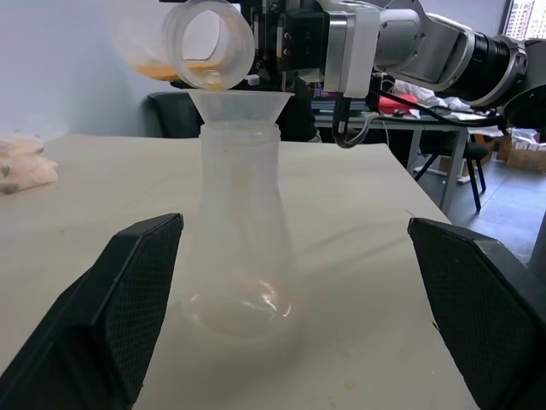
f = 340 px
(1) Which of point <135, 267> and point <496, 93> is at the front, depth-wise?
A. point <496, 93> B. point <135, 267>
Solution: B
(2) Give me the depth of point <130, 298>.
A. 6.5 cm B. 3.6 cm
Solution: A
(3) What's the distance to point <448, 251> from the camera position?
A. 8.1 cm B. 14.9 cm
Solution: A
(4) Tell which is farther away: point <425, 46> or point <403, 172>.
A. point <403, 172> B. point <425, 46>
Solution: A
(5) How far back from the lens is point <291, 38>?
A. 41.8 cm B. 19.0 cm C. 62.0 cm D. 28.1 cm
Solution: B
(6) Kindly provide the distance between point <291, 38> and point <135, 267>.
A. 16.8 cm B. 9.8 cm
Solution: A
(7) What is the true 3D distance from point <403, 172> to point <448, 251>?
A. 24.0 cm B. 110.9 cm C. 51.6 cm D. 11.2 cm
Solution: C
